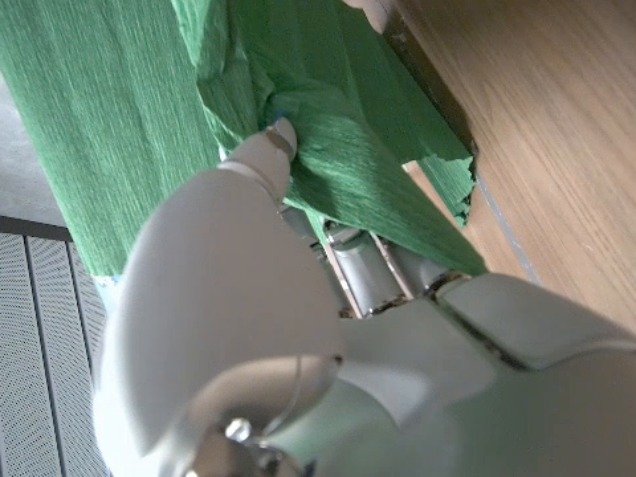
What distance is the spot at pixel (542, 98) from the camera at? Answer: 9.0 inches
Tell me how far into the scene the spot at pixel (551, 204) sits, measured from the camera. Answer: 10.4 inches
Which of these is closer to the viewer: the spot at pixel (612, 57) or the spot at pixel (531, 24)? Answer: the spot at pixel (612, 57)
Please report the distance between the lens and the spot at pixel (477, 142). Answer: 13.2 inches
